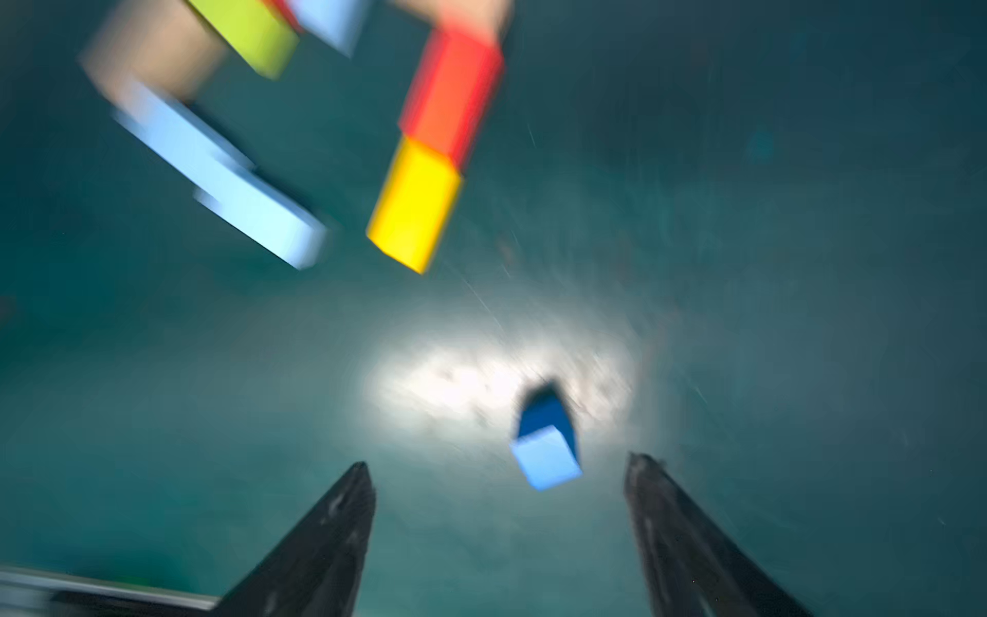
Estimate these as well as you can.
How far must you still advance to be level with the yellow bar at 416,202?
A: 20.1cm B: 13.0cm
B

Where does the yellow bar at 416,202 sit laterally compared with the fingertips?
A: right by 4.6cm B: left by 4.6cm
B

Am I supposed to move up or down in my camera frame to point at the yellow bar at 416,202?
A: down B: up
B

